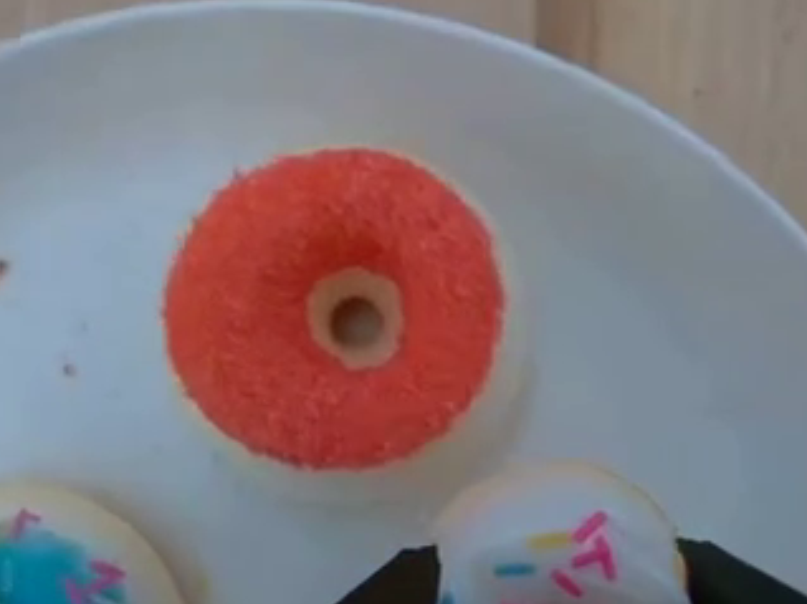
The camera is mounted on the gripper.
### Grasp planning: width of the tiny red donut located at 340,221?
43 mm wide.

